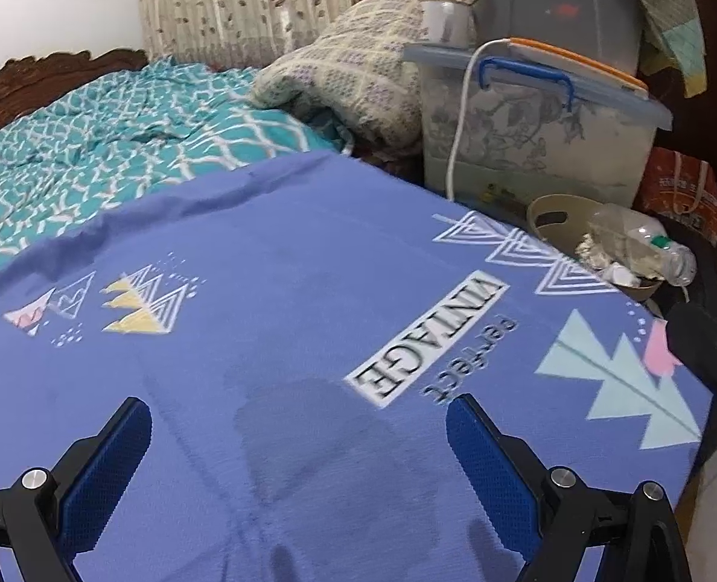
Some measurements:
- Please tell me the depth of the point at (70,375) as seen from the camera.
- Approximately 9.5 in.
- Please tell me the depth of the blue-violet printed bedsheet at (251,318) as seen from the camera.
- Approximately 11.6 in.
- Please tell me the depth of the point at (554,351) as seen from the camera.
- Approximately 10.0 in.
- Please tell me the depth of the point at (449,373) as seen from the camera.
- Approximately 9.7 in.
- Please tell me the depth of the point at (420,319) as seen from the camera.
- Approximately 11.3 in.
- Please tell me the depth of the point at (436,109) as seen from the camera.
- Approximately 23.2 in.
